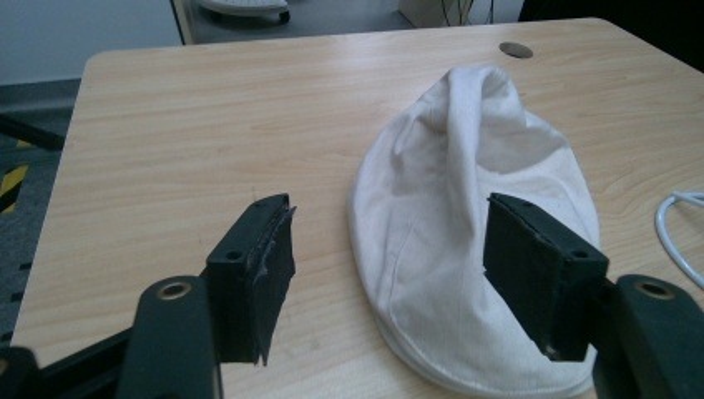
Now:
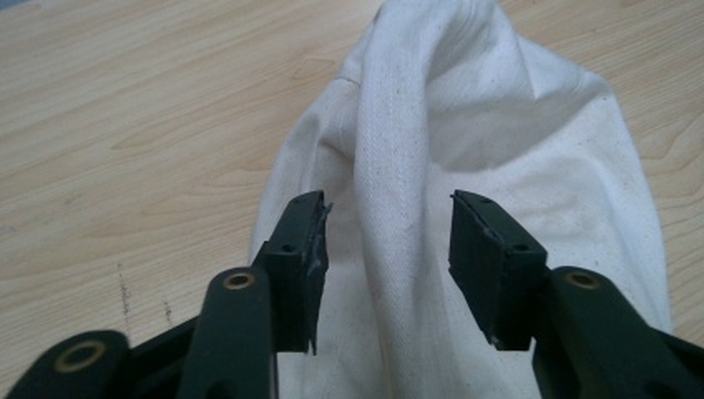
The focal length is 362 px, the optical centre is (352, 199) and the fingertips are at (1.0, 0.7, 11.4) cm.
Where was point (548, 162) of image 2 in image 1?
[533, 178]
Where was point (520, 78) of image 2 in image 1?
[520, 113]
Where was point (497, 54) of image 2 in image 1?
[509, 99]
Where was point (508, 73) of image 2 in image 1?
[514, 109]
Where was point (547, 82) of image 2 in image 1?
[533, 122]
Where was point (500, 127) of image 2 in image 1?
[504, 153]
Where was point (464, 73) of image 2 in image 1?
[491, 103]
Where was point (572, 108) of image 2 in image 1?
[546, 152]
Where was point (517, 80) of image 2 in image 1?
[518, 113]
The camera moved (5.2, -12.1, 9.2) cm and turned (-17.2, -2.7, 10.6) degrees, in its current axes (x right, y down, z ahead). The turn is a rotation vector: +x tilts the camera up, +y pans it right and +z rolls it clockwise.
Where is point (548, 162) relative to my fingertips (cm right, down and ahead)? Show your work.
In image 1: (533, 178)
Lens distortion: small
Without the rotation = (533, 178) rotated by (17.2, 2.7, -10.6) degrees = (552, 22)
Shift in y = 22 − 162 = -140 px
Pixels from centre = 22 − 199 = -177 px
Depth = (focal length × move down − pixels from centre × move ahead) / shift = (362 × (-12.1) − (-177) × 9.2) / (-140) = (-4380.2 − (-1628.4)) / (-140) = -2751.8 / (-140) = 19.7 cm
Right of the camera = (x − centre x) × depth / focal length = (548 − 352) × 19.7 / 362 = 10.7 cm
Down from the camera = (y − centre y) × depth / focal length = (162 − 199) × 19.7 / 362 = -2.0 cm
From the fingertips = (right, down, depth) − fingertips = (10.7, -2.0, 19.7) − (1.0, 0.7, 11.4) = (9.7, -2.7, 8.3) cm
Between the fingers? no
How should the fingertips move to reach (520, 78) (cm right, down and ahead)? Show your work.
In image 1: (520, 113)
Lens distortion: small
Without the rotation = (520, 113) rotated by (17.2, 2.7, -10.6) degrees = (535, -57)
Shift in y = -57 − 78 = -135 px
Pixels from centre = -57 − 199 = -256 px
Depth = (focal length × move down − pixels from centre × move ahead) / shift = (362 × (-12.1) − (-256) × 9.2) / (-135) = (-4380.2 − (-2355.2)) / (-135) = -2025 / (-135) = 15.0 cm
Right of the camera = (x − centre x) × depth / focal length = (520 − 352) × 15.0 / 362 = 7.0 cm
Down from the camera = (y − centre y) × depth / focal length = (78 − 199) × 15.0 / 362 = -5.0 cm
From the fingertips = (right, down, depth) − fingertips = (7.0, -5.0, 15.0) − (1.0, 0.7, 11.4) = (6.0, -5.7, 3.6) cm
Between the fingers? no
